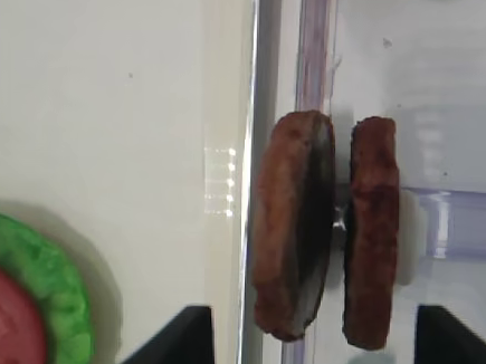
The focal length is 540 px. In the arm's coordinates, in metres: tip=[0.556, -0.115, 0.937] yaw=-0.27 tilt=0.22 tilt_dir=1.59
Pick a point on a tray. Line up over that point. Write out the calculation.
Tray: at (104, 95)
Going straight down, the gripper lands at: (329, 241)
Gap right in the image: about -0.110 m
Gap up in the image: about 0.064 m
Image right, in the arm's axes = (cos(yaw), sin(yaw)) = (cos(-0.27), sin(-0.27)) = (0.964, -0.267)
Image up, in the arm's axes = (-sin(yaw), cos(yaw)) = (0.267, 0.964)
Move = gap right * image right + gap up * image up = -0.110 * (0.964, -0.267) + 0.064 * (0.267, 0.964) = (-0.089, 0.091) m
Target = tip + move = (0.556, -0.115) + (-0.089, 0.091) = (0.467, -0.024) m
Distance to move = sqrt((-0.089)^2 + 0.091^2) = 0.127 m
Lined up before the move (within 0.02 m)? 0.127 >= 0.02, so no
